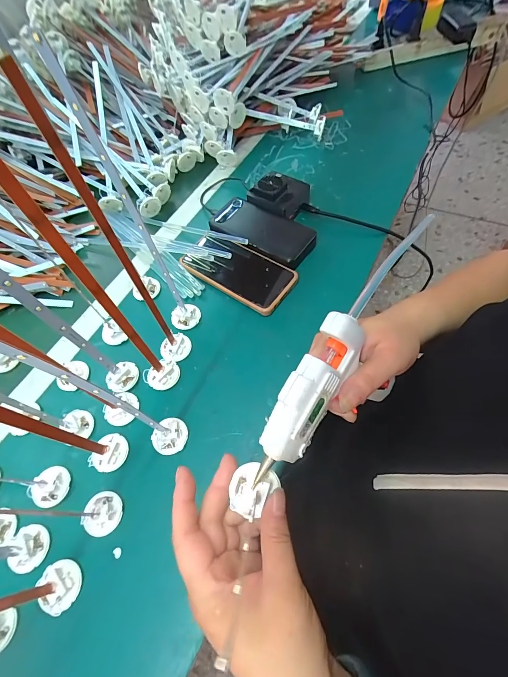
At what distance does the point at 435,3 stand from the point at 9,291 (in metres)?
1.060

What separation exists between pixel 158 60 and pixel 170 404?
0.601 meters

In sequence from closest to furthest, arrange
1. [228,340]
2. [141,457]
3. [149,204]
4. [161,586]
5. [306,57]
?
1. [161,586]
2. [141,457]
3. [228,340]
4. [149,204]
5. [306,57]

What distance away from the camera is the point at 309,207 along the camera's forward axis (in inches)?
19.33

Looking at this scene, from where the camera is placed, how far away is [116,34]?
0.599m

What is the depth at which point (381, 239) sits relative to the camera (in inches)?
18.35

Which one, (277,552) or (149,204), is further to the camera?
(149,204)

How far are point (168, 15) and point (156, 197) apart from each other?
33.9 centimetres

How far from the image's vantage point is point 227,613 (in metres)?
0.181

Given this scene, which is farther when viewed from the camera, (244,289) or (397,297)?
(397,297)

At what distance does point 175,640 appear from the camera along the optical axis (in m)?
0.262

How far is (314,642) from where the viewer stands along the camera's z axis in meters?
0.178

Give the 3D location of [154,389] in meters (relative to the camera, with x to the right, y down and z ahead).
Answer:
(-0.118, 0.060, 0.370)

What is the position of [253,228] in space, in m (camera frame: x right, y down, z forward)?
(0.000, -0.163, 0.460)

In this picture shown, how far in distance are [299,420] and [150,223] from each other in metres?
0.445

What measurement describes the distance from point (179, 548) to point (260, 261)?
35.3cm

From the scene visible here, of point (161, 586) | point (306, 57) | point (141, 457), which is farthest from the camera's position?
point (306, 57)

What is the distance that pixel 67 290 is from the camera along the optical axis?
0.468m

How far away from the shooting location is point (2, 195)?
53.7cm

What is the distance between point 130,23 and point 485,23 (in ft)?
2.444

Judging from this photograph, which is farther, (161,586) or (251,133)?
(251,133)

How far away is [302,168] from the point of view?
55.5cm

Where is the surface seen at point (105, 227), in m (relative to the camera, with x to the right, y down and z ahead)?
(-0.109, -0.082, 0.229)
